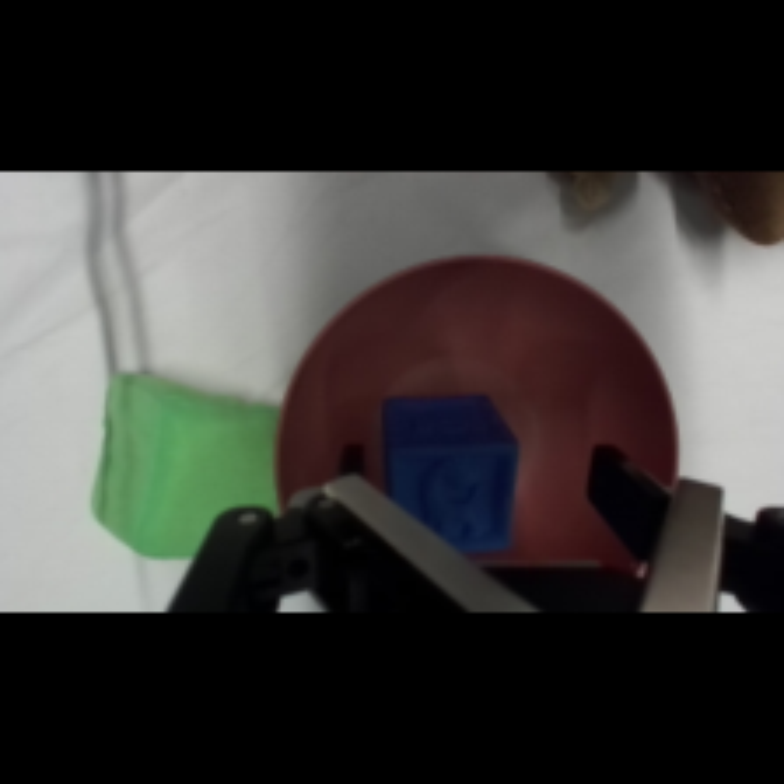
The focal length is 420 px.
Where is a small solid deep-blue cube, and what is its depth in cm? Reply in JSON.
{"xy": [449, 460], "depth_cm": 16.6}
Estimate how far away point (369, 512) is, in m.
0.099
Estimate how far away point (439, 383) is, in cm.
23.5
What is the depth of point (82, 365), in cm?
23.2
